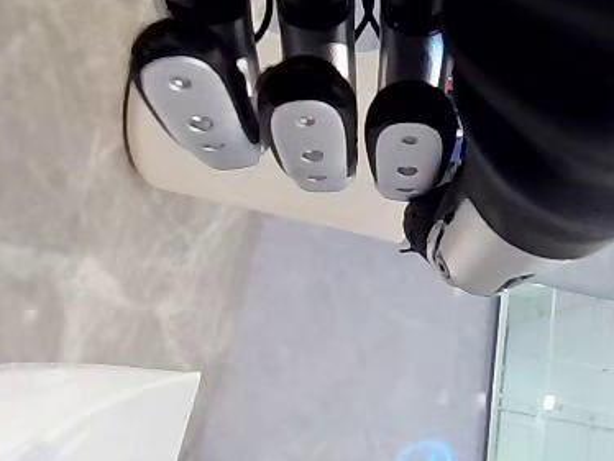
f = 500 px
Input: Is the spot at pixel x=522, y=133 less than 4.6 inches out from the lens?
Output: yes
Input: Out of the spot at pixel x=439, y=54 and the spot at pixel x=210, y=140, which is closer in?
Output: The spot at pixel x=439, y=54, it seems.
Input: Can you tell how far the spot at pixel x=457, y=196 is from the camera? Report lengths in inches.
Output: That's 4.0 inches.
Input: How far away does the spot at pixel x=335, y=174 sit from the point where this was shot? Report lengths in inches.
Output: Around 4.7 inches.
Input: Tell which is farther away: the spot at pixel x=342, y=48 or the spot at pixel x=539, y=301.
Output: The spot at pixel x=539, y=301, I'd say.
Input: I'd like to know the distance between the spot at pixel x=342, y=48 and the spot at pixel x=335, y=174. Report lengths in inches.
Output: Around 1.2 inches.
